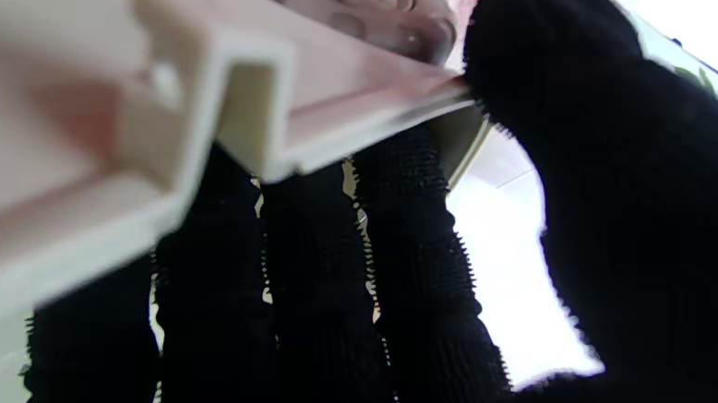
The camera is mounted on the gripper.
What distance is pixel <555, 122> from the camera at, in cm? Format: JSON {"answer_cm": 6.3}
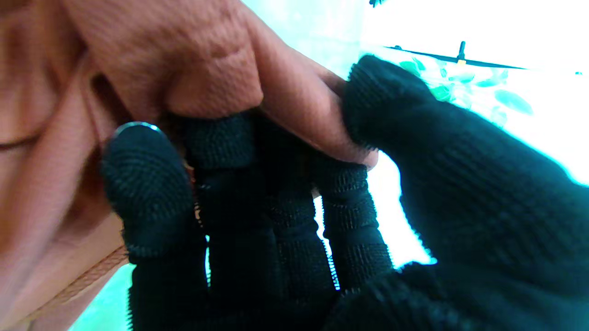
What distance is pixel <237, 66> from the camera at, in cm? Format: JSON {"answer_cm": 7.6}
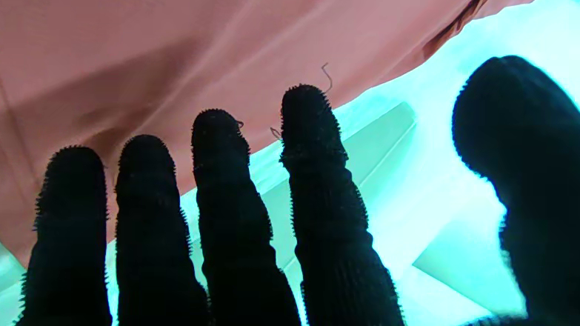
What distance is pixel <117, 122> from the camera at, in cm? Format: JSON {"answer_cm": 16.0}
